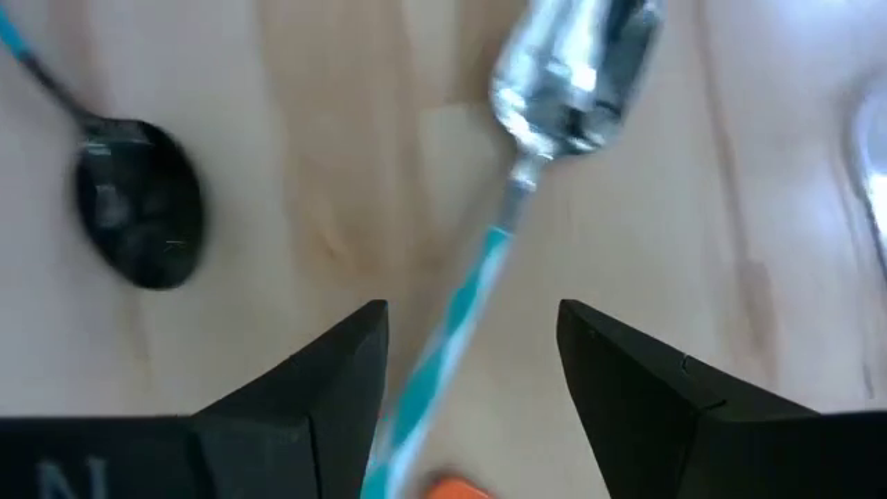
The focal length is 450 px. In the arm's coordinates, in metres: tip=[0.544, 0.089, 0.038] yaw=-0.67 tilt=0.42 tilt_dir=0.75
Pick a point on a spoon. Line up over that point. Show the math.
Spoon: at (136, 187)
Going straight down, the gripper lands at: (470, 311)
Offset right in the image ≈ -0.088 m
Offset up in the image ≈ 0.034 m
Image right, in the arm's axes = (cos(yaw), sin(yaw)) = (cos(-0.67), sin(-0.67)) = (0.784, -0.621)
Image up, in the arm's axes = (-sin(yaw), cos(yaw)) = (0.621, 0.784)
Move = offset right × image right + offset up × image up = -0.088 × (0.784, -0.621) + 0.034 × (0.621, 0.784) = (-0.048, 0.081) m
Goal = tip + move = (0.544, 0.089) + (-0.048, 0.081) = (0.496, 0.170) m
Distance to move = √((-0.048)² + 0.081²) = 0.094 m
Lined up before moving (within 0.02 m)? 0.094 ≥ 0.02, so no
